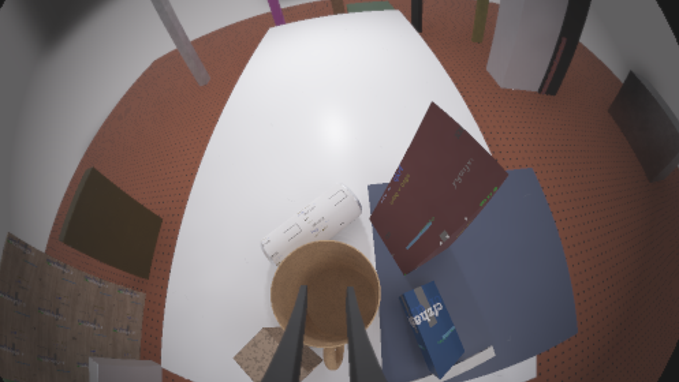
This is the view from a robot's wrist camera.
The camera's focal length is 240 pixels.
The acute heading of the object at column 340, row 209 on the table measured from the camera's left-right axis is 38°.
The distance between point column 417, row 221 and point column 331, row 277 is 5 inches.
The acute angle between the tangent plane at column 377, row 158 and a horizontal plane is 0°.
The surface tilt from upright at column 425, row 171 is 23°.
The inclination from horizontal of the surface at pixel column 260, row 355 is 0°.
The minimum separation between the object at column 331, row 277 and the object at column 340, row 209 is 1 inch.
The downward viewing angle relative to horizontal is 58°.
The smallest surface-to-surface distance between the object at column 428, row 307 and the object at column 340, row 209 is 4 inches.
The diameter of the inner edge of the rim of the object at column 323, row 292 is 4 inches.
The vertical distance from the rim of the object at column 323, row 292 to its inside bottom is 4 inches.
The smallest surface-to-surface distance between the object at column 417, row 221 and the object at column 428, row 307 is 1 inch.
